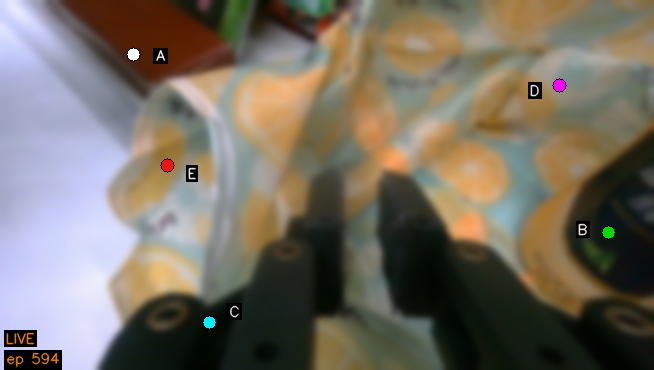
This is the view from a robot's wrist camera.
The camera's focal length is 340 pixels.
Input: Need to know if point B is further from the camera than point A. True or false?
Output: False
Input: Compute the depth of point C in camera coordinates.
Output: I'd say 2.4 inches.
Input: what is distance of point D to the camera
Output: Depth: 6.8 inches.
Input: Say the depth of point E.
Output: It's about 5.3 inches away.
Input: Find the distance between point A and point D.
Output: About 8.8 inches, straight-line.
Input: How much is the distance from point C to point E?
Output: Best guess: 3.6 inches.
